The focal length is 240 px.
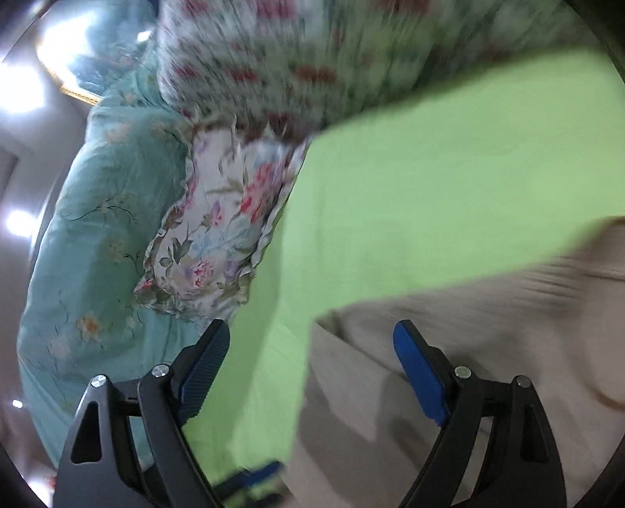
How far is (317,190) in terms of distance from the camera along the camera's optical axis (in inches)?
10.52

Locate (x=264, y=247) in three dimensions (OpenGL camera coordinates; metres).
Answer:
(-0.071, 0.018, -0.371)

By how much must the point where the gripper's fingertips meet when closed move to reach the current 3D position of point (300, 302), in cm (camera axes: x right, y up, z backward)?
(-1.1, -0.9, -12.2)

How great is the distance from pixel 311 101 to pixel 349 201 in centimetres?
16.3

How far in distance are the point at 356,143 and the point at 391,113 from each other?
2.02 inches

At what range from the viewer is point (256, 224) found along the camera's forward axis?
37.1cm

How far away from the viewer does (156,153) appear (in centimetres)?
37.6

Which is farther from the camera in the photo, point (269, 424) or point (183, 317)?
point (183, 317)

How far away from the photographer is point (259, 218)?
369mm

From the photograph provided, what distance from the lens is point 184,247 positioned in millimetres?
395

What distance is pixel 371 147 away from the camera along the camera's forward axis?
0.21 m

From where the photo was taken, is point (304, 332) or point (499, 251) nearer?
point (499, 251)

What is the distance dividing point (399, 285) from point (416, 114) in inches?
5.74

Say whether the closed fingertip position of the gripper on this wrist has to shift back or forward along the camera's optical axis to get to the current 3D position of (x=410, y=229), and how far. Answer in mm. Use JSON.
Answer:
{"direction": "forward", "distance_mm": 24}

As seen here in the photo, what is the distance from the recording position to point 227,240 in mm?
372

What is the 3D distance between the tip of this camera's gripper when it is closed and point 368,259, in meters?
0.08

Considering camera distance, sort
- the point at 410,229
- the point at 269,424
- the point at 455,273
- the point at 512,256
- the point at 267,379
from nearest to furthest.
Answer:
the point at 512,256
the point at 455,273
the point at 410,229
the point at 269,424
the point at 267,379

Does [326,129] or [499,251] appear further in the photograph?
[326,129]

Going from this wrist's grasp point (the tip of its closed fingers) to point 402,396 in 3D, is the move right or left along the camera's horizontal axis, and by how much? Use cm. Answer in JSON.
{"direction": "right", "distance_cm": 5.2}

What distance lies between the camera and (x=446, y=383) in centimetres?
6.3

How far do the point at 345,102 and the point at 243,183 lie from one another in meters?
0.20

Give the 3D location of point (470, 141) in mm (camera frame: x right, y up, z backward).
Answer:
(107, 79, -121)

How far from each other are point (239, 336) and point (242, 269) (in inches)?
4.47

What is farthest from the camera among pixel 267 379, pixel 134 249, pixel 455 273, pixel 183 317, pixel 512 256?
pixel 183 317

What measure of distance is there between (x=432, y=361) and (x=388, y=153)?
0.17 m

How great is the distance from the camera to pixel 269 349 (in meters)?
0.28

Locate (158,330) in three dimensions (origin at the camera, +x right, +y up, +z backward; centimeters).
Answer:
(-33.6, -15.7, -44.5)
